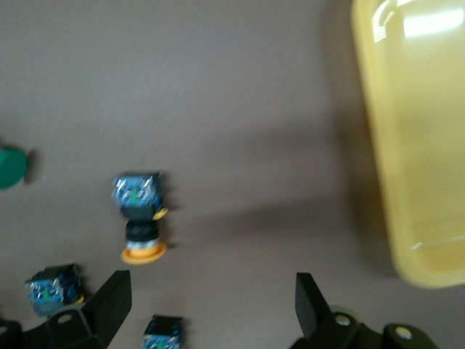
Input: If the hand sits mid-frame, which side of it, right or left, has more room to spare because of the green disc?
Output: right
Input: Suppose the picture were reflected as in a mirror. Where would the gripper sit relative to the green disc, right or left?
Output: left
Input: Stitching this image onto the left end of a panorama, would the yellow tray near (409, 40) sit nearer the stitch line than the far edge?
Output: yes
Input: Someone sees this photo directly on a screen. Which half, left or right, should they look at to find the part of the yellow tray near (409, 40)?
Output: right
